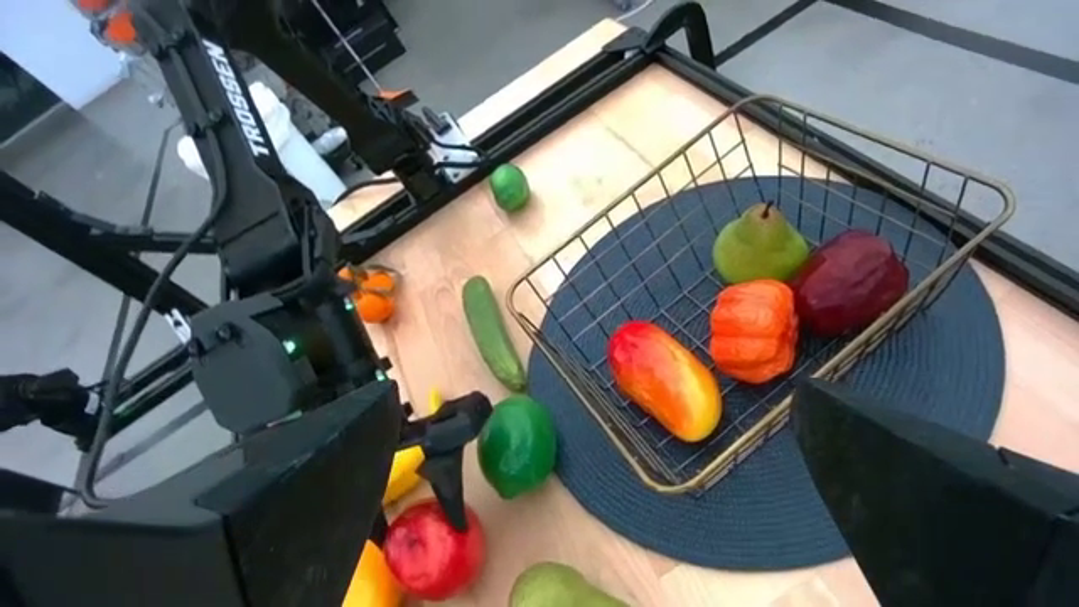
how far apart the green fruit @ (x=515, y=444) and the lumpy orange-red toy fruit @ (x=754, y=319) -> About 21.0 cm
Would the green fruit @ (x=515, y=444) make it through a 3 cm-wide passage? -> Nope
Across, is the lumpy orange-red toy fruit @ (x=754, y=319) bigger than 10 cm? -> Nope
